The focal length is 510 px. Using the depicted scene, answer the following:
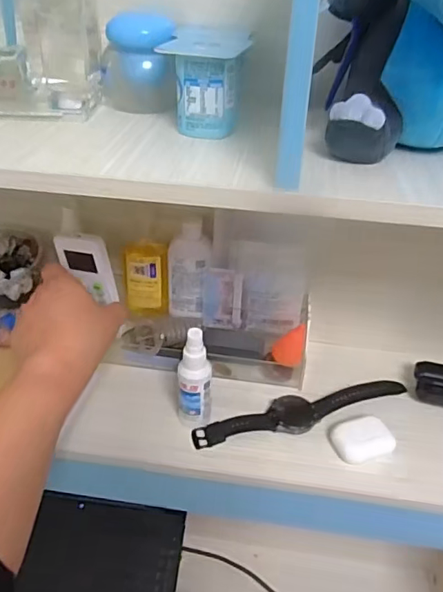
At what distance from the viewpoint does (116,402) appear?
1.843ft

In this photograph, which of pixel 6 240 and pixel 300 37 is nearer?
pixel 300 37

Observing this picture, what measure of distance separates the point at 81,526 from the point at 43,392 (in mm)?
523

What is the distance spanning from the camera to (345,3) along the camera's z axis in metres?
0.33

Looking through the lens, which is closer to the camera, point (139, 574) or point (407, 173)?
point (407, 173)

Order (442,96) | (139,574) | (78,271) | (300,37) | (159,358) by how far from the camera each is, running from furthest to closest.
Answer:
(139,574) → (159,358) → (78,271) → (442,96) → (300,37)

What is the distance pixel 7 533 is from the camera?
352 millimetres

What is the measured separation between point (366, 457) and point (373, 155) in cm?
29.5

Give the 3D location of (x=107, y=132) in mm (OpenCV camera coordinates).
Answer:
(-95, -137, 418)

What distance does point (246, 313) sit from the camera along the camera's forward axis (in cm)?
58.3

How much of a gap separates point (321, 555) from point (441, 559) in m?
0.20

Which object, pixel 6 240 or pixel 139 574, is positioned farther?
pixel 139 574

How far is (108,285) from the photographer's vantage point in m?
0.54

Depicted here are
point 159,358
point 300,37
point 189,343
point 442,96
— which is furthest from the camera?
point 159,358

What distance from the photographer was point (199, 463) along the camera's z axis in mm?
512

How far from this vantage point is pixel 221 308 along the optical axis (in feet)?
1.91

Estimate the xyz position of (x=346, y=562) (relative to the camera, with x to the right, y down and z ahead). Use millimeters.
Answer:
(219, 467, 920)

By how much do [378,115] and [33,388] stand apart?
317 millimetres

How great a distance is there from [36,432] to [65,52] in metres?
0.32

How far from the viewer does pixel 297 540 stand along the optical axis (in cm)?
93.6

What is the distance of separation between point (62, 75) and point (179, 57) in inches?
5.37

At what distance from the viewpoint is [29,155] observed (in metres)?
0.38

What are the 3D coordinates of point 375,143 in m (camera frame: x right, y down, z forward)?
(0.104, -0.104, 0.340)
